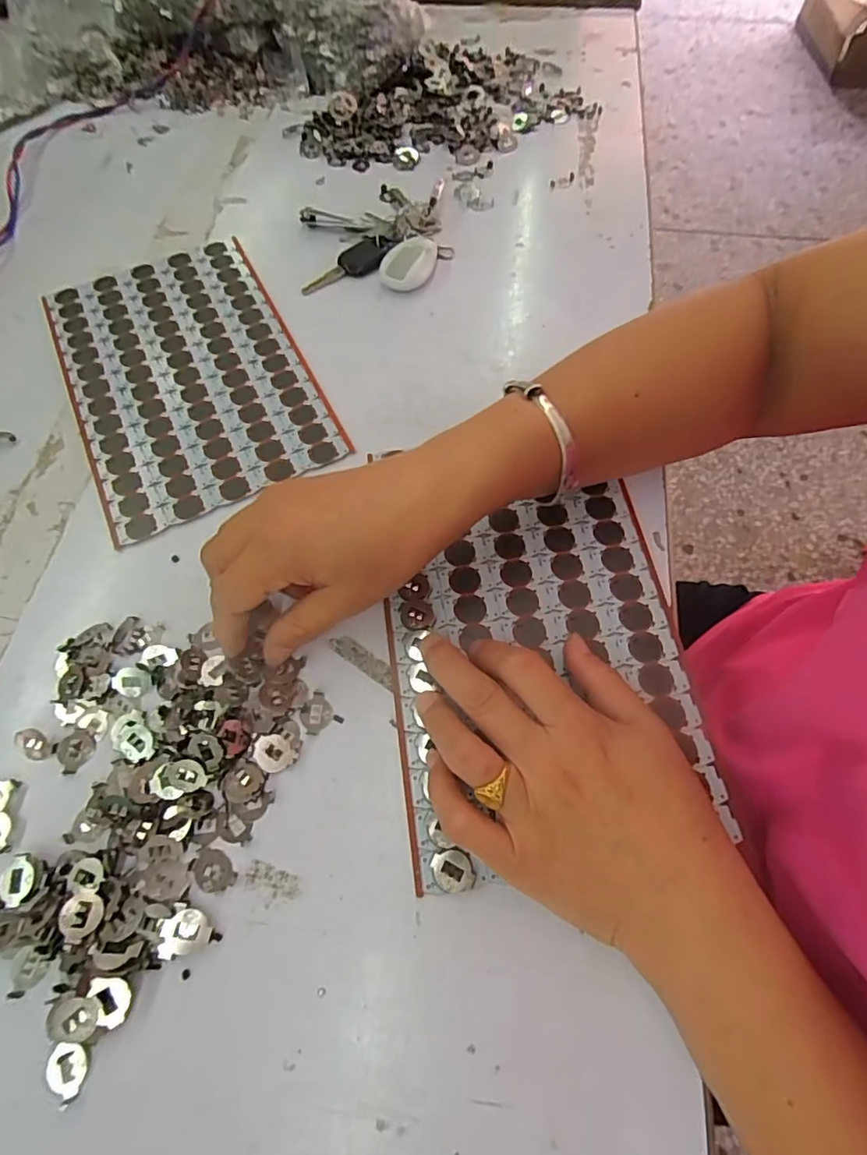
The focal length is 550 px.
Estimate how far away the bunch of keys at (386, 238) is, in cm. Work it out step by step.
Opposite edges: (301, 289), (453, 253)
True span ≈ 12.7 cm
Span in pixels = √((453 - 301)² + (289 - 253)²) = 156 px
Depth = focal length · true span / span in pixels = 550 · 12.7 / 156 = 44.8 cm
